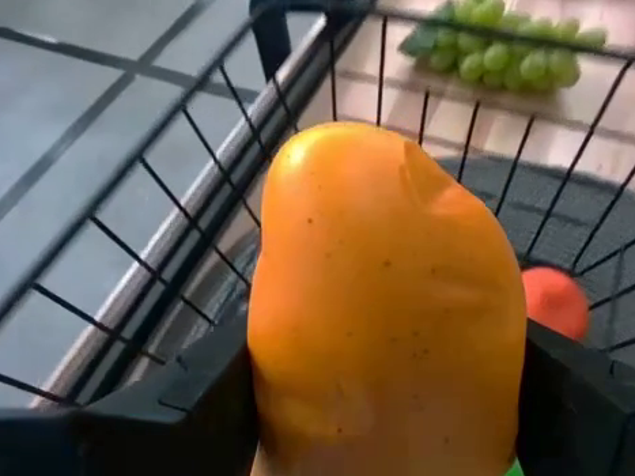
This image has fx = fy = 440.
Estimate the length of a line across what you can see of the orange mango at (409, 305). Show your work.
Real span ≈ 5.1 cm
Edges: (249, 305), (525, 305)
Span in pixels = 525 - 249 = 276 px
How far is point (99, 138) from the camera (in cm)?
159.1
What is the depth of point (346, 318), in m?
0.072
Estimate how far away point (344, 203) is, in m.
0.072
